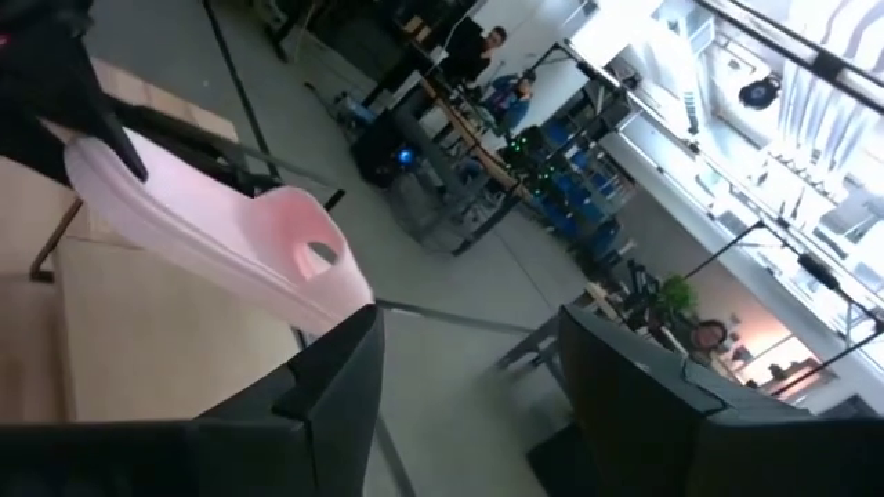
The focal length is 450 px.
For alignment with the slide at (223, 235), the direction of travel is left.
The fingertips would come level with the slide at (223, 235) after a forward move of 0.130m.
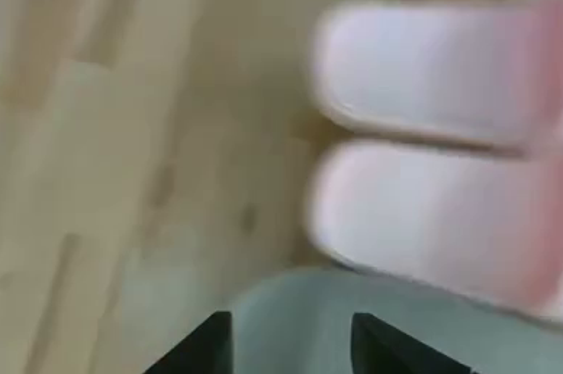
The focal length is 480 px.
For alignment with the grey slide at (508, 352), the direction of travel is right.
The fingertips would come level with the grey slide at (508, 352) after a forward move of 0.157m.
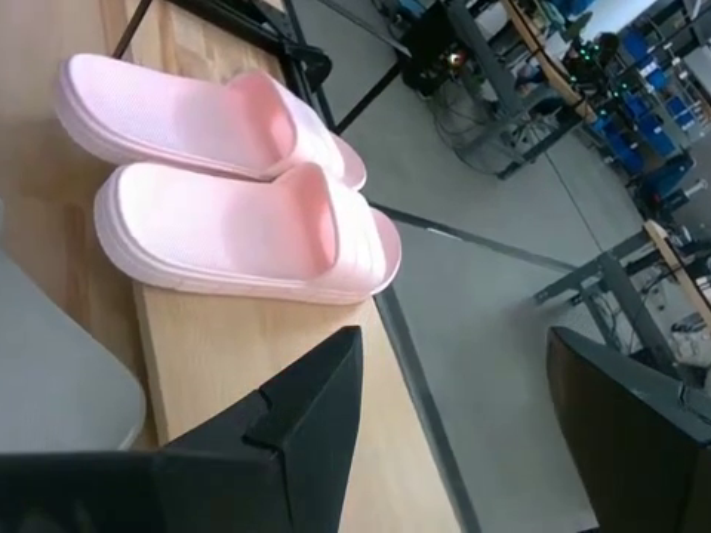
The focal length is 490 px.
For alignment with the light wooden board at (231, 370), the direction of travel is left.
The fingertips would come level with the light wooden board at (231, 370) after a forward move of 0.156m.
